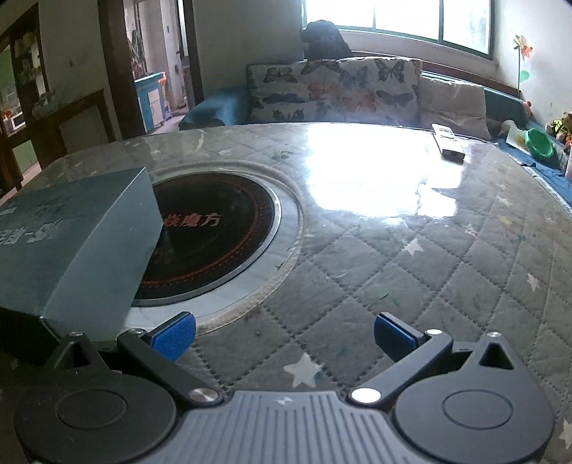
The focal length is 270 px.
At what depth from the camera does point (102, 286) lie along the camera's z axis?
6.66 inches

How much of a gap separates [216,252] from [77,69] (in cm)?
271.5

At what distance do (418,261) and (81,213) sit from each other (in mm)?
296

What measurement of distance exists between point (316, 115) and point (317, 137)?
4.095 feet

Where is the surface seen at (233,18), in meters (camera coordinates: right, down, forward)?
(-0.370, -1.535, 1.517)

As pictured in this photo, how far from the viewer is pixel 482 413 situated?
37mm

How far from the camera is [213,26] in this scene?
5.104 ft

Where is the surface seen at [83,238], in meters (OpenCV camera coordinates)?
(-0.145, 0.003, 0.160)

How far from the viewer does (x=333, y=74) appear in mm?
1532

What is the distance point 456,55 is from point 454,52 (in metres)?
0.033

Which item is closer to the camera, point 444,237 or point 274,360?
point 274,360

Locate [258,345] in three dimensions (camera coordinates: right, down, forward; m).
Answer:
(-0.018, 0.075, 0.171)

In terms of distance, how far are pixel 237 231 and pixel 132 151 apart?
397 millimetres

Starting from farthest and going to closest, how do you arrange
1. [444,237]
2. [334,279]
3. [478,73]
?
[478,73]
[444,237]
[334,279]

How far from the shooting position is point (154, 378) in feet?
0.195

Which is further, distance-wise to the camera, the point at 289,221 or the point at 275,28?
the point at 275,28

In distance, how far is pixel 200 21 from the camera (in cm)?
152.0

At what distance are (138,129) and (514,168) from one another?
2661 millimetres

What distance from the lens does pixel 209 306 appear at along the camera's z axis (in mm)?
201

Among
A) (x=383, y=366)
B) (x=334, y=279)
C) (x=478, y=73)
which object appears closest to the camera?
(x=383, y=366)

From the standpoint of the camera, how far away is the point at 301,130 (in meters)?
0.508

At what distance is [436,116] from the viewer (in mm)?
1534

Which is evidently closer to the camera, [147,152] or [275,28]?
[147,152]
